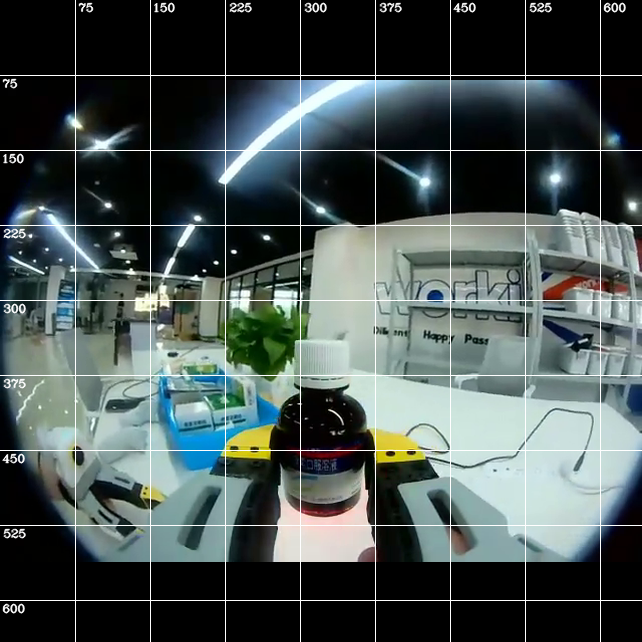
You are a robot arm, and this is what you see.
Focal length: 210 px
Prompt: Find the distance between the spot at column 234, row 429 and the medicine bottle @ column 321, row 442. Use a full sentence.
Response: The vector from the spot at column 234, row 429 to the medicine bottle @ column 321, row 442 has a length of 0.30 metres.

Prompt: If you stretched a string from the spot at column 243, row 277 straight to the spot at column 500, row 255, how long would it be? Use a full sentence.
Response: The distance separating the spot at column 243, row 277 and the spot at column 500, row 255 is roughly 6.35 metres.

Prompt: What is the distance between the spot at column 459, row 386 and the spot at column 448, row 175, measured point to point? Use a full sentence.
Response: The segment joining the spot at column 459, row 386 and the spot at column 448, row 175 has a length of 2.33 metres.

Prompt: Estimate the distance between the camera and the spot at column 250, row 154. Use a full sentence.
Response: Seen from the camera, the spot at column 250, row 154 lies at a depth of 1.44 metres.

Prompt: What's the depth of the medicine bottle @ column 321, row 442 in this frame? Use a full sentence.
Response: From the viewpoint of this photo, the medicine bottle @ column 321, row 442 is 0.08 metres away.

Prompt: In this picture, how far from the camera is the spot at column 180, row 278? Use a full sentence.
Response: The range from the camera to the spot at column 180, row 278 is 5.35 metres.

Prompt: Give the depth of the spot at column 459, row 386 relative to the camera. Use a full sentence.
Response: Looking through the camera, the spot at column 459, row 386 is about 1.23 metres away.

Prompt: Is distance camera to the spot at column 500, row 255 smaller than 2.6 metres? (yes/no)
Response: Yes.

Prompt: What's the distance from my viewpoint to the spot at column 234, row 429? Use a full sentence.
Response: The range from the camera to the spot at column 234, row 429 is 0.31 metres.

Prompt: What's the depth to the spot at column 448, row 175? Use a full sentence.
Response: The distance between the camera and the spot at column 448, row 175 comes out to 1.74 metres.

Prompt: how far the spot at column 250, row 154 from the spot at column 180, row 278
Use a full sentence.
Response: The spot at column 250, row 154 and the spot at column 180, row 278 are 5.56 metres apart.

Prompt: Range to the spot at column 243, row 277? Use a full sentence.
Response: The distance between the camera and the spot at column 243, row 277 comes out to 6.04 metres.

